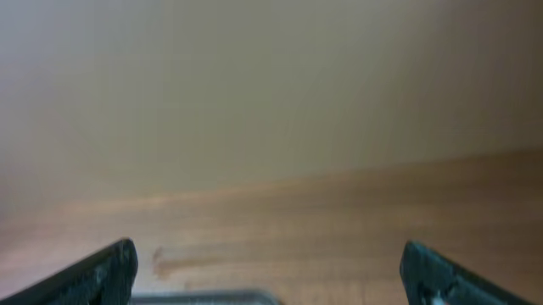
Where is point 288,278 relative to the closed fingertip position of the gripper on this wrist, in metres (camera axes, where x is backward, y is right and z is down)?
(-0.354, 0.033, 0.173)

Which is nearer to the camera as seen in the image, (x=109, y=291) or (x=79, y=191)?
(x=109, y=291)

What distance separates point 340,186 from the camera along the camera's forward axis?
61.7cm

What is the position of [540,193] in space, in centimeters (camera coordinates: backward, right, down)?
(-49.5, 49.3, 7.7)

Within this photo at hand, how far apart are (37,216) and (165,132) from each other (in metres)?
0.477

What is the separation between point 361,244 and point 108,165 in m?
0.603

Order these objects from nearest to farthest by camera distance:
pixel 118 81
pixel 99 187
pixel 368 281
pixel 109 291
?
pixel 109 291
pixel 368 281
pixel 118 81
pixel 99 187

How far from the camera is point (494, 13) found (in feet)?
1.536

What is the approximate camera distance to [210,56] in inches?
20.65

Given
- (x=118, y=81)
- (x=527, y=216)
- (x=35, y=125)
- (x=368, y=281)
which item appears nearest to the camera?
(x=368, y=281)

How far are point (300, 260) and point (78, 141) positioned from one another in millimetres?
567

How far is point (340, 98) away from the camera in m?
0.557

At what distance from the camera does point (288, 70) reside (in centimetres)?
53.2

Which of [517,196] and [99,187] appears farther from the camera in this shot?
[99,187]

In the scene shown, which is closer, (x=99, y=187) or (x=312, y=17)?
(x=312, y=17)

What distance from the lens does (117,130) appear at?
0.618 meters

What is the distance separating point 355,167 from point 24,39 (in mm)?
728

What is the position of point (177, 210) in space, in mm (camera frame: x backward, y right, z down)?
(-652, -217, 140)

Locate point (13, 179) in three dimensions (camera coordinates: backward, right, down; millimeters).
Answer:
(-708, -662, 72)

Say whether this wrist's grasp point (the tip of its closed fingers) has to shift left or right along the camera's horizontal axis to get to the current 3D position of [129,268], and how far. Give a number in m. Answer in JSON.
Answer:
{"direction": "left", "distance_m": 0.046}

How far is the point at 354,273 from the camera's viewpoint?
0.435 metres

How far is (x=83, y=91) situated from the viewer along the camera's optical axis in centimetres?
57.2

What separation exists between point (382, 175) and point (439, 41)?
11.36 inches

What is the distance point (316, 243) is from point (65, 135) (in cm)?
60.8

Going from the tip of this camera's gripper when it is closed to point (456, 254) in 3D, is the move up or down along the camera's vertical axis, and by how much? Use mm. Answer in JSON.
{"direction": "down", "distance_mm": 128}

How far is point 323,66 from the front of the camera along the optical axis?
1.723ft

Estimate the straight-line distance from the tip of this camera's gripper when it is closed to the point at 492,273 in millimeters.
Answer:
461
